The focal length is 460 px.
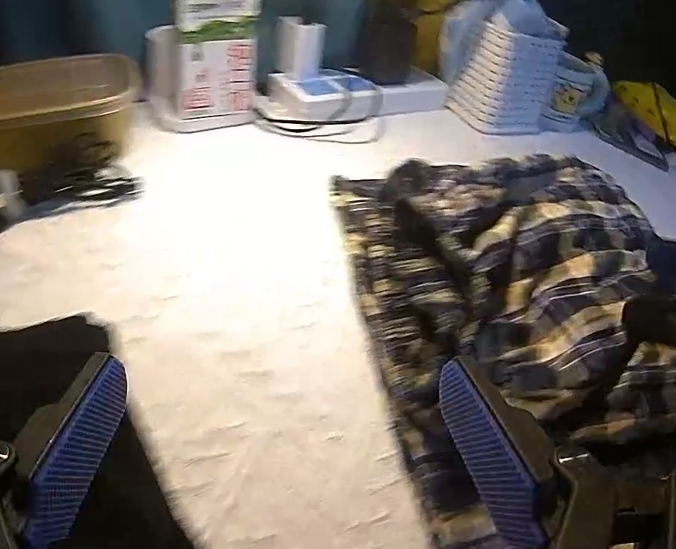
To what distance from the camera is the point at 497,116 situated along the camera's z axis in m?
0.44

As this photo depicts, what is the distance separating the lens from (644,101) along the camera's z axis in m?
0.52

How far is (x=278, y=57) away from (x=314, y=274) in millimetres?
262

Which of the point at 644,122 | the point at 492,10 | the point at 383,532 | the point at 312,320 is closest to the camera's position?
the point at 383,532

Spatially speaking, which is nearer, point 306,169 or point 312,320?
point 312,320

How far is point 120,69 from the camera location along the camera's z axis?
0.32 m

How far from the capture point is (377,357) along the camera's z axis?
23.9cm

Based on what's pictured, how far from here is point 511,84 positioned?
421mm

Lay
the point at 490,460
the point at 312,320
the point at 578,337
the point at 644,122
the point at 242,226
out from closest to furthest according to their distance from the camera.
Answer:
the point at 490,460 → the point at 578,337 → the point at 312,320 → the point at 242,226 → the point at 644,122

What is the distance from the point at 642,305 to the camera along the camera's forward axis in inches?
5.66

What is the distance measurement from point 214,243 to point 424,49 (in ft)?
1.13

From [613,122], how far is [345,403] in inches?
20.02

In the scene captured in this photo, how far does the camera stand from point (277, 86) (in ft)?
1.38

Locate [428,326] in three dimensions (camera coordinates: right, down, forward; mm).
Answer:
(49, 28, 243)

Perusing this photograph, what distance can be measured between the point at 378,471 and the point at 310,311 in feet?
0.32

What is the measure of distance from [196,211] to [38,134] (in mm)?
131

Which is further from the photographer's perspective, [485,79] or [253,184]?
[485,79]

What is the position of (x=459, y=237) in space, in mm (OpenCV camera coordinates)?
(67, -20, 246)

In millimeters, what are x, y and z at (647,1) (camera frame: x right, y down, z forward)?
(601, -480, 599)

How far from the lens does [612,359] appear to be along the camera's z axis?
7.60 inches

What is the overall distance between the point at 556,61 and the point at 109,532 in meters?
0.54

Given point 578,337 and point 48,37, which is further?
point 48,37

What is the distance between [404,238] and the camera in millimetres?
282
